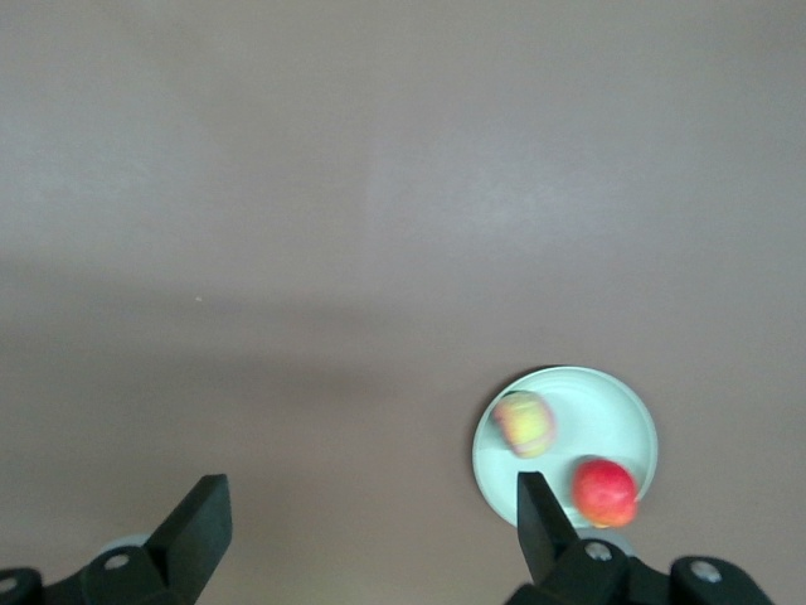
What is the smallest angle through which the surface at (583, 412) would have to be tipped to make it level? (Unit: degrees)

Roughly 0°

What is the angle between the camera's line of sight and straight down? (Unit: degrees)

Roughly 7°

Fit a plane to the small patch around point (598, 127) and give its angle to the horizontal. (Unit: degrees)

Roughly 0°

